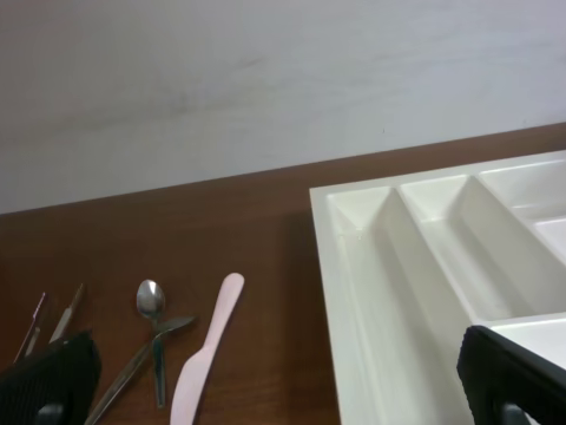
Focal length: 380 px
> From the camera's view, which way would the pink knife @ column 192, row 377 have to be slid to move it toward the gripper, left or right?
right
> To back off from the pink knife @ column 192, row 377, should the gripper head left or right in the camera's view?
right
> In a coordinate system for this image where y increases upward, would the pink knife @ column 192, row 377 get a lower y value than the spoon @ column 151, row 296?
yes
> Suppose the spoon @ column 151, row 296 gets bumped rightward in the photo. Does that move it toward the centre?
yes
